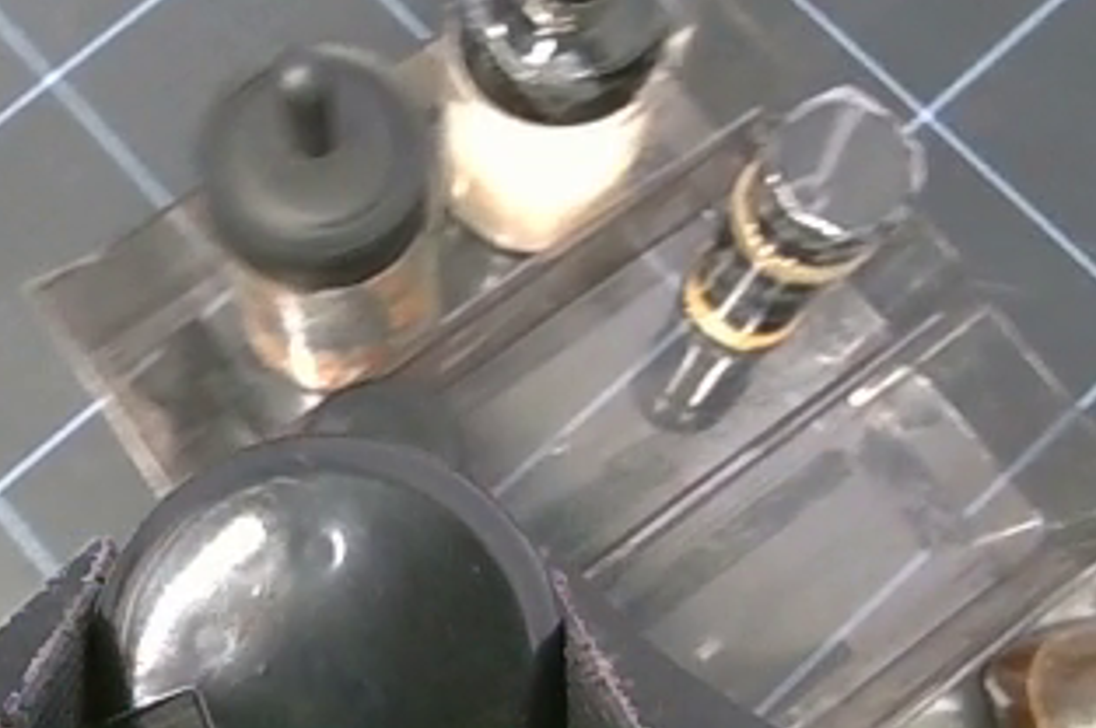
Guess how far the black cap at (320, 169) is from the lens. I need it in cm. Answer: 34.7
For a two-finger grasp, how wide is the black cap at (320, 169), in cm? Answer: 5.9
